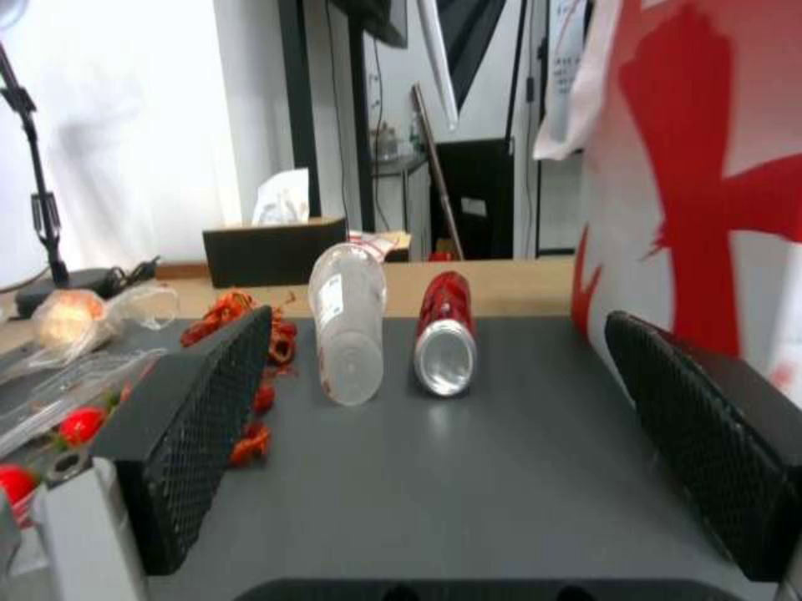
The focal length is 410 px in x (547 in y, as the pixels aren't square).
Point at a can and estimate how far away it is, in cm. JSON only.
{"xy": [447, 328], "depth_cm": 36.8}
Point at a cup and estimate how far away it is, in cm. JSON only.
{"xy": [347, 282], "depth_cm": 42.4}
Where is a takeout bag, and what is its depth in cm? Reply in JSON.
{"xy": [686, 98], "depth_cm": 23.1}
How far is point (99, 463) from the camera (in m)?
0.068
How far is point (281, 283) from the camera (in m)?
0.713
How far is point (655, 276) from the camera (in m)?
0.272
